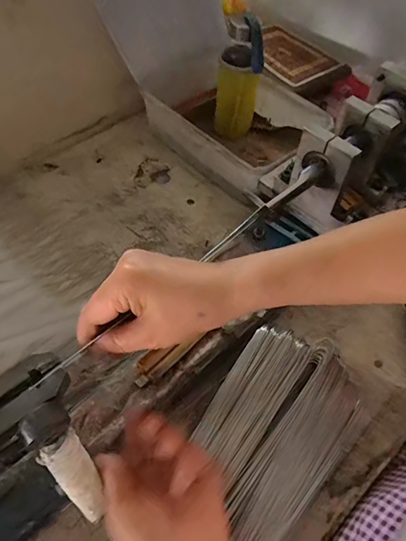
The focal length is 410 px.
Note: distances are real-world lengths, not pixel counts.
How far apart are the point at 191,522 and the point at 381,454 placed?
218 millimetres

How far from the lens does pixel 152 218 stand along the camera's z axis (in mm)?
564

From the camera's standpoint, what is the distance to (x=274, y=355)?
40.4 centimetres

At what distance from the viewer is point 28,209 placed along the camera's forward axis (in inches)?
21.90

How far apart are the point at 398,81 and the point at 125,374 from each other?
43.0 cm

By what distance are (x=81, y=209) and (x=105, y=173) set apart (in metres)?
0.078

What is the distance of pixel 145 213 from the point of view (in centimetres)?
57.2

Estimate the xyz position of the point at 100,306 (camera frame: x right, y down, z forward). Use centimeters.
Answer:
(-7.2, 2.5, 28.5)

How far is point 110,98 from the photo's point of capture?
63.5cm

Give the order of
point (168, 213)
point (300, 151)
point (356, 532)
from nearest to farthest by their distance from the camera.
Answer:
point (356, 532)
point (300, 151)
point (168, 213)

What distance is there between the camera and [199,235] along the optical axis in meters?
0.552

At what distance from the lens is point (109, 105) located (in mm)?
639

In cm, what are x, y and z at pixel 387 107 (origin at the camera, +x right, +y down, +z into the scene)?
(20.3, -17.9, 45.1)

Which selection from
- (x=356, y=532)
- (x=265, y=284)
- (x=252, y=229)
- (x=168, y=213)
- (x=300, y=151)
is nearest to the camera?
(x=265, y=284)

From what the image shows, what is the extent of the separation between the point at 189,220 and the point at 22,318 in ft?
0.831

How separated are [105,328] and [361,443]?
0.284 meters

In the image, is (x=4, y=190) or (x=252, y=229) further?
(x=4, y=190)

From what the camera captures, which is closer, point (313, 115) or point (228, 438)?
point (228, 438)

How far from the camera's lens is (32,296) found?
423mm

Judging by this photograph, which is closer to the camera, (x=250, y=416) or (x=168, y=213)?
(x=250, y=416)

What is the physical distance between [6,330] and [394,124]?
43.9 cm

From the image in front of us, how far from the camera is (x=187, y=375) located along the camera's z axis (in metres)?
0.406

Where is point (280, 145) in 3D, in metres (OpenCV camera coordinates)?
(0.119, -0.190, 0.625)
